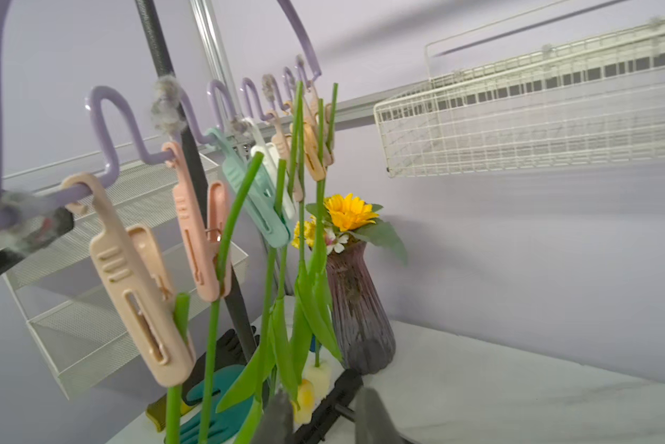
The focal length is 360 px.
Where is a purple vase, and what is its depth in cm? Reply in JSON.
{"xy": [361, 323], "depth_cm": 56.9}
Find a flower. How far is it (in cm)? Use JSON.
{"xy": [350, 212], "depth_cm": 48.9}
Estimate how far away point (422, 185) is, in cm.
59.9
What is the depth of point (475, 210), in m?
0.552
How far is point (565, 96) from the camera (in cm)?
41.9
